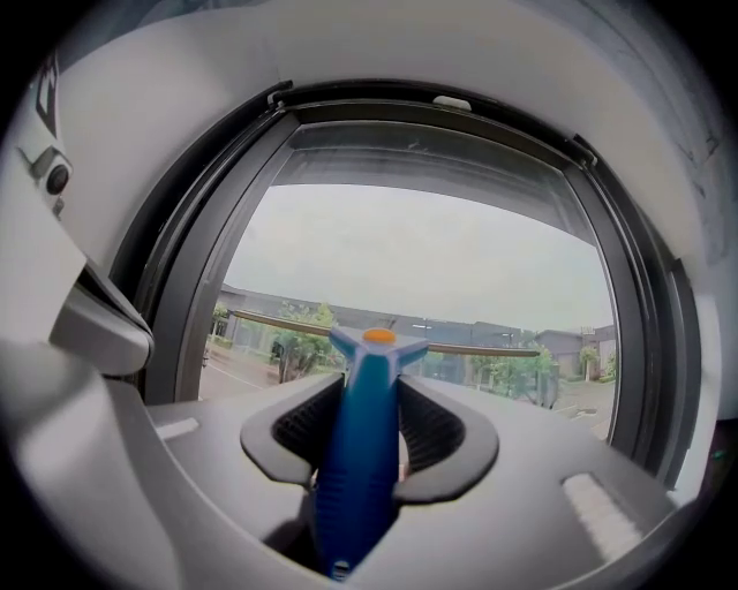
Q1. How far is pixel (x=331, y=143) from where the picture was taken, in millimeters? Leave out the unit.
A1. 321

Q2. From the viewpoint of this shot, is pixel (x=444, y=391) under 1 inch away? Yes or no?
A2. No.

